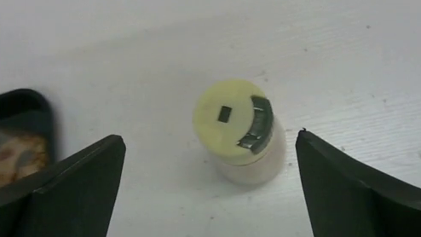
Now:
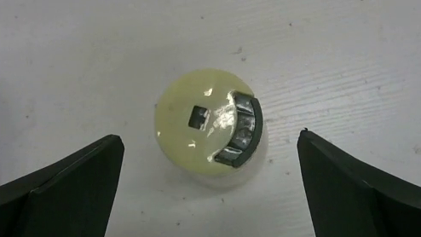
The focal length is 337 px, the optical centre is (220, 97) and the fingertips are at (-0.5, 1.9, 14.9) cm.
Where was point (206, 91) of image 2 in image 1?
[231, 95]
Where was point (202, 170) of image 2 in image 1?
[228, 153]
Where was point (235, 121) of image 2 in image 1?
[252, 116]
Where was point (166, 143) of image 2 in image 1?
[202, 134]
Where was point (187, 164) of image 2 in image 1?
[217, 149]
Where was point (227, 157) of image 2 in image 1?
[246, 143]
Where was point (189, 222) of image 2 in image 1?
[221, 216]
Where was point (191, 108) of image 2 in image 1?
[220, 108]
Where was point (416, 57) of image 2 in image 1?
[418, 74]
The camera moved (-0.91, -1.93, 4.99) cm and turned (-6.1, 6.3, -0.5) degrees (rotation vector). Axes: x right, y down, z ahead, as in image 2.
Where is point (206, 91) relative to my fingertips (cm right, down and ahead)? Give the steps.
Match in image 1: (231, 95)
Lens distortion: small
Without the rotation = (231, 95) rotated by (6.1, -6.3, 0.5) degrees = (194, 59)
Disparity in y = 59 − 91 = -32 px
Pixels from centre = 59 − 97 = -38 px
Depth = (focal length × move down − pixels from centre × move ahead) ÷ disparity = (337 × (-1.93) − (-38) × 4.99) ÷ (-32) = (-650.41 − (-189.62)) ÷ (-32) = -460.79 ÷ (-32) = 14.4 cm
Right of the camera = (x − centre x) × depth ÷ focal length = (206 − 220) × 14.4 ÷ 337 = -0.6 cm
Down from the camera = (y − centre y) × depth ÷ focal length = (91 − 97) × 14.4 ÷ 337 = -0.3 cm
Offset = (right, down, depth) − fingertips = (-0.6, -0.3, 14.4) − (-0.5, 1.9, 14.9) = (-0.1, -2.2, -0.5) cm
Would the fingertips close on that exact spot? no
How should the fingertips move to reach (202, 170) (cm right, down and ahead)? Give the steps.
Match in image 1: (228, 153)
Lens distortion: small
Without the rotation = (228, 153) rotated by (6.1, -6.3, 0.5) degrees = (191, 117)
Disparity in y = 117 − 170 = -53 px
Pixels from centre = 117 − 97 = 20 px
Depth = (focal length × move down − pixels from centre × move ahead) ÷ disparity = (337 × (-1.93) − 20 × 4.99) ÷ (-53) = (-650.41 − 99.8) ÷ (-53) = -750.21 ÷ (-53) = 14.2 cm
Right of the camera = (x − centre x) × depth ÷ focal length = (202 − 220) × 14.2 ÷ 337 = -0.8 cm
Down from the camera = (y − centre y) × depth ÷ focal length = (170 − 97) × 14.2 ÷ 337 = 3.1 cm
Offset = (right, down, depth) − fingertips = (-0.8, 3.1, 14.2) − (-0.5, 1.9, 14.9) = (-0.3, 1.2, -0.7) cm
Would the fingertips close on that exact spot? yes
